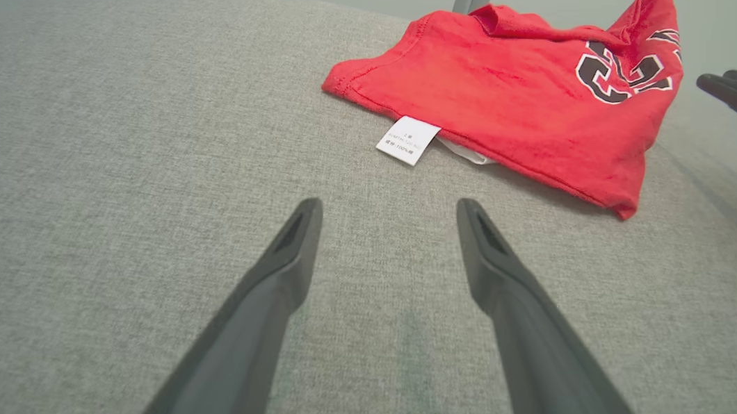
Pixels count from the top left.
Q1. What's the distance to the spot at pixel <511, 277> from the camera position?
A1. 2.9 in

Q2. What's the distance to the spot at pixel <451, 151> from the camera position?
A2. 8.0 in

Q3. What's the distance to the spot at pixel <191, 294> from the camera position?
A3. 5.3 in

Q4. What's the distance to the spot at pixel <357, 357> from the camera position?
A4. 5.1 in

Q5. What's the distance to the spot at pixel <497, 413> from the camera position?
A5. 5.0 in

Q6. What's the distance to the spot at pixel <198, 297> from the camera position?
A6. 5.3 in

